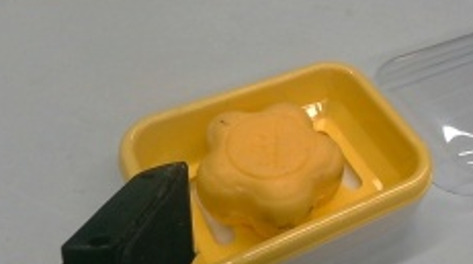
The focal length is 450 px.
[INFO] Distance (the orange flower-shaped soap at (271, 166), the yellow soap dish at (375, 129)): 7.0 cm.
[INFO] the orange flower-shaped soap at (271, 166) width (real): 6.1 cm.
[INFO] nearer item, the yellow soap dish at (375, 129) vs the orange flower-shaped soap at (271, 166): The orange flower-shaped soap.
